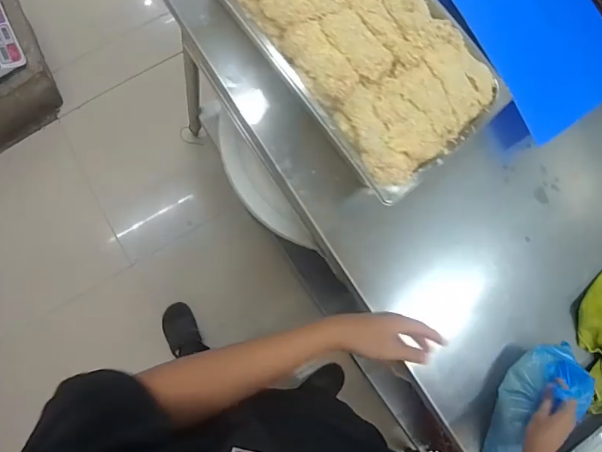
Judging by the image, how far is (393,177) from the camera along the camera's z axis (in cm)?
64.9

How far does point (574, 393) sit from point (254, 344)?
0.574m

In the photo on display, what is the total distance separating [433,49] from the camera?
0.682 metres

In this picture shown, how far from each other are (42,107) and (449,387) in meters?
1.551

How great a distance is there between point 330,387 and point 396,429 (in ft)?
1.160

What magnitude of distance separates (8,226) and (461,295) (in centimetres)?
153.5

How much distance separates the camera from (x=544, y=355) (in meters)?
0.711

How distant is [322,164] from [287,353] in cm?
36.4

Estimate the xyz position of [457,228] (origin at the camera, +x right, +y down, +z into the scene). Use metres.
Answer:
(0.276, 0.010, 0.790)

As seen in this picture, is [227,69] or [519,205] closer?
[227,69]

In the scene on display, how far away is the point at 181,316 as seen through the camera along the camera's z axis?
149.3 cm

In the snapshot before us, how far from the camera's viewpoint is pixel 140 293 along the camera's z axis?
1503 mm

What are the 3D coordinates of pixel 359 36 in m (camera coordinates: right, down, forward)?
(0.090, -0.280, 0.648)

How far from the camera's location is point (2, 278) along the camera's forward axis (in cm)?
147.1

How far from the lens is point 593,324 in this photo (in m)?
0.799

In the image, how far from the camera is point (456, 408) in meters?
0.751

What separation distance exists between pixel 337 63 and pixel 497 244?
0.442 metres

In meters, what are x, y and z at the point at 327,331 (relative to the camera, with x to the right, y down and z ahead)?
(0.029, 0.118, 0.505)

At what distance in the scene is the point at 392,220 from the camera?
0.769 metres
